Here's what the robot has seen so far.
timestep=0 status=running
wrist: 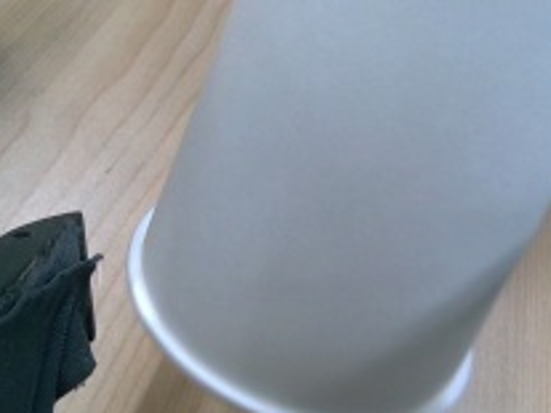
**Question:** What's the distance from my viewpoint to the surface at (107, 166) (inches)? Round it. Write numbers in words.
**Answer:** eight inches

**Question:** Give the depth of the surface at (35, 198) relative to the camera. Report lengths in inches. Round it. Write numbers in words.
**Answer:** seven inches

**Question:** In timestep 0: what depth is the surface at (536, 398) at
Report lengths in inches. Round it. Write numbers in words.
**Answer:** nine inches

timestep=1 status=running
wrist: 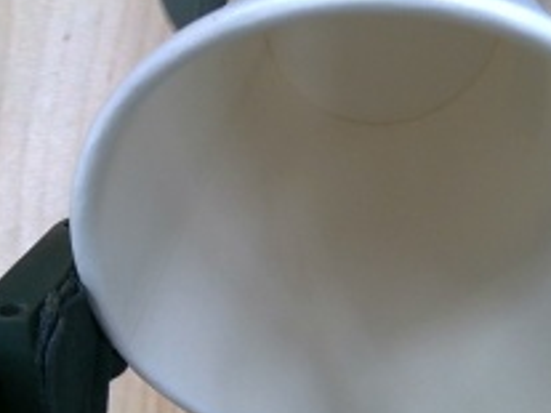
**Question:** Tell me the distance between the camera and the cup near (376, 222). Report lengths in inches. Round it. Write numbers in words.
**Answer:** four inches

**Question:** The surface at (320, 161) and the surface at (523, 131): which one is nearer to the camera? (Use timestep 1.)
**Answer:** the surface at (523, 131)

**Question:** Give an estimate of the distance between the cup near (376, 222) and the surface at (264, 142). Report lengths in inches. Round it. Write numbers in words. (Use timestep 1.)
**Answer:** one inch

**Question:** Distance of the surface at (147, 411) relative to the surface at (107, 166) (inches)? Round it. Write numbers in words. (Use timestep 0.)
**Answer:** three inches

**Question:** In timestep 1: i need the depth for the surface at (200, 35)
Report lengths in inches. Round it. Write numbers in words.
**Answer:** two inches

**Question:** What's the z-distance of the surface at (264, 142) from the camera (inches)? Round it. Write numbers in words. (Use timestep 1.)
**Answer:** four inches

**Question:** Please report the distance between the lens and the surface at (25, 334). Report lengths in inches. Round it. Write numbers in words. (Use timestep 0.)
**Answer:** three inches

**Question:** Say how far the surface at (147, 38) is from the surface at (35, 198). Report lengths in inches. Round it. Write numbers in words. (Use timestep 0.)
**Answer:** four inches

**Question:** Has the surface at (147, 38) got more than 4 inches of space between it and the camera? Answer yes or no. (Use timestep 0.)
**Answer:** yes

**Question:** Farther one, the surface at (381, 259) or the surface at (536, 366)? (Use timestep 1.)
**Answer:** the surface at (381, 259)

